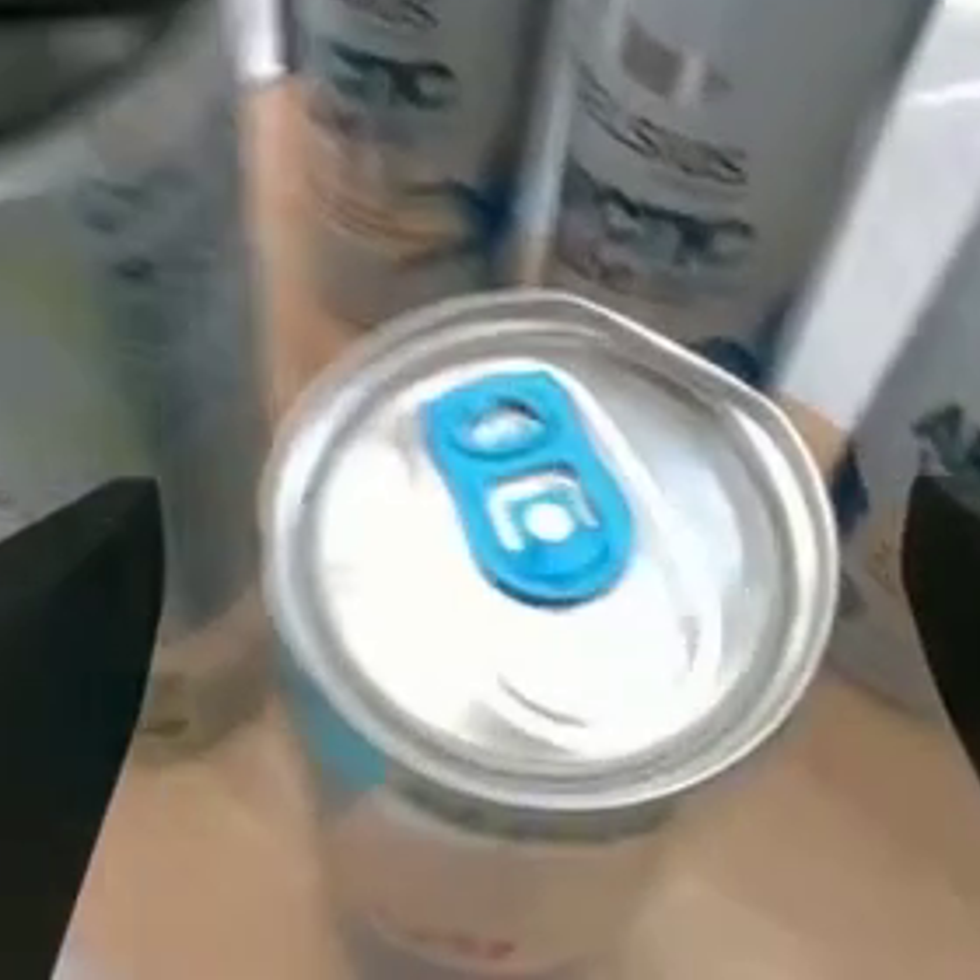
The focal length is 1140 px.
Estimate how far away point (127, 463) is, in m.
0.143
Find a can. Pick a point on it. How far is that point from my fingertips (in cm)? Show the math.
Where the fingertips would meet: at (547, 535), depth ~ 10.9 cm
Can: at (554, 540), depth ~ 10.1 cm
Ahead = object depth - fingertip depth = 10.1 - 10.9 = -0.8 cm
Right of the fingertips ~ 0.0 cm
Down from the fingertips ~ -0.1 cm
Total distance = sqrt(ahead**2 + right**2 + down**2) = sqrt((-0.8)**2 + 0.0**2 + (-0.1)**2) = 0.8 cm
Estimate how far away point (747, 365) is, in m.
0.225
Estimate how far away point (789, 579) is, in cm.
10.1
